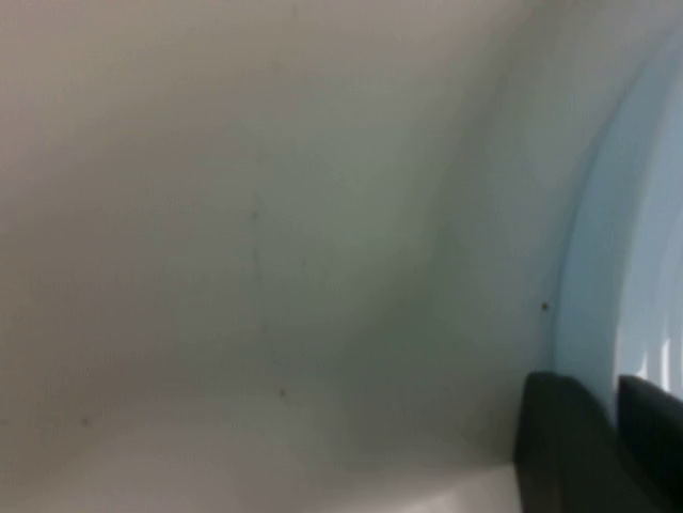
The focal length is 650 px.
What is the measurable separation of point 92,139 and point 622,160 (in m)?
0.084

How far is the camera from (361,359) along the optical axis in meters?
0.106

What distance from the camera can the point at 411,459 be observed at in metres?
0.110

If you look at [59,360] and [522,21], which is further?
[522,21]

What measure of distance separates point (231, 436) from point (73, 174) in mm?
43

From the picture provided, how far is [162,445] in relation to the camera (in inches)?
3.61

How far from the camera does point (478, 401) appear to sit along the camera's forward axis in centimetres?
10.8

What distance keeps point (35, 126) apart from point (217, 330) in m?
0.036

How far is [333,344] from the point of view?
104 mm

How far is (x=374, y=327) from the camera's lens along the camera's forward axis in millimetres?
107

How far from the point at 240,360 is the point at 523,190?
0.053m

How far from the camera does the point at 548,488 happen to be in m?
0.085

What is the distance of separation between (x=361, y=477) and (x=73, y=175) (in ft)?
0.208

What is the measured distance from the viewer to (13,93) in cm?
8.6

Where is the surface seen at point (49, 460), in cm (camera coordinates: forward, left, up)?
(8.5, 3.8, -2.6)

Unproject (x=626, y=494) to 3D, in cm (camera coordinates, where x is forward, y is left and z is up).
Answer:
(7.7, -3.3, -2.7)

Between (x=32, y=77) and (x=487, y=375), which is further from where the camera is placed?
(x=487, y=375)

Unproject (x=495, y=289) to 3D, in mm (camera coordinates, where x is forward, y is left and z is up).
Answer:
(105, -25, -4)

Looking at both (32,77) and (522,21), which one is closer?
(32,77)

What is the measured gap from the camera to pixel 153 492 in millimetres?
91
